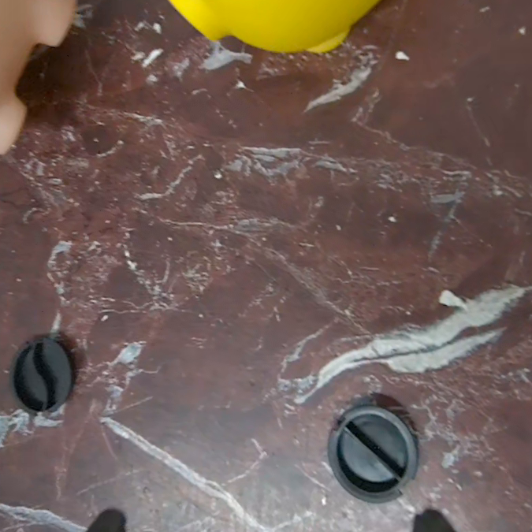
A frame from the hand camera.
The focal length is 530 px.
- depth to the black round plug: 0.217 m
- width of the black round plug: 0.036 m
